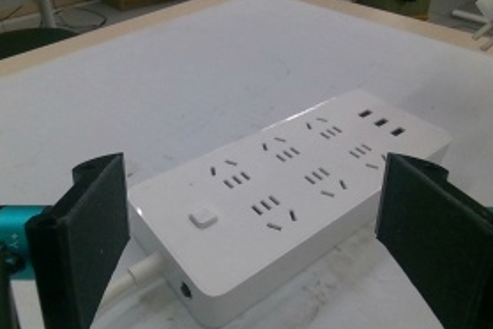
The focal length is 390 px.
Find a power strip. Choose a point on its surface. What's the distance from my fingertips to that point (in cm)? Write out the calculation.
Where the fingertips would meet: at (252, 200), depth ≈ 11.4 cm
Power strip: at (251, 209), depth ≈ 21.0 cm
Forward = object depth - fingertip depth = 21.0 - 11.4 = 9.6 cm
Right of the fingertips ≈ 0.8 cm
Down from the fingertips ≈ 1.1 cm
Straight-line distance = sqrt(forward^2 + right^2 + down^2) = sqrt(9.6^2 + 0.8^2 + 1.1^2) = 9.7 cm
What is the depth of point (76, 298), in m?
0.07
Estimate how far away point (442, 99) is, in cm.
36.7
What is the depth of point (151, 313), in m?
0.19
